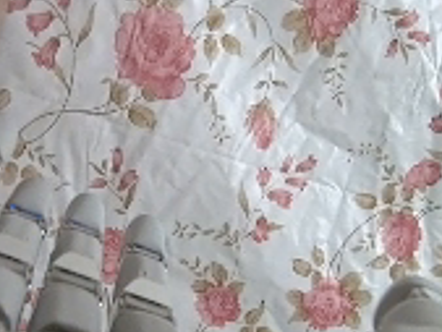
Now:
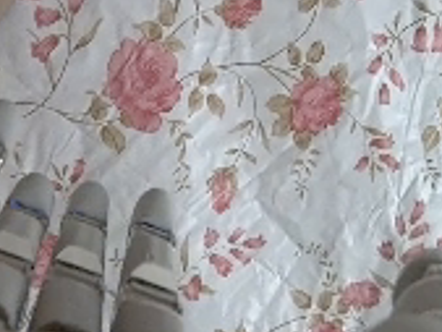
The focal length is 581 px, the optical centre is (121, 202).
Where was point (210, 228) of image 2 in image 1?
[261, 167]
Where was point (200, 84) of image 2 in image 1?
[210, 31]
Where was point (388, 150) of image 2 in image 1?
[414, 25]
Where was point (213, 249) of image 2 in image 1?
[269, 186]
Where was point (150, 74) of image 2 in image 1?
[158, 40]
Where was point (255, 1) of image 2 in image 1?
out of view
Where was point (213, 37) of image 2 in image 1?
out of view
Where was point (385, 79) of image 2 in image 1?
out of view
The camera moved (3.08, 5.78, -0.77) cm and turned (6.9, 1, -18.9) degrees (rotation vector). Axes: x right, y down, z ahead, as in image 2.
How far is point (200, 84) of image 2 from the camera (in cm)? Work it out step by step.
Same point in image 1: (210, 31)
Lens distortion: small, but non-square pixels can throw off triangulation
Depth ≈ 58.4 cm
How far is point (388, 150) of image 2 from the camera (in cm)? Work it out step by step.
Same point in image 1: (414, 25)
Lens distortion: small, but non-square pixels can throw off triangulation
Depth ≈ 60.1 cm
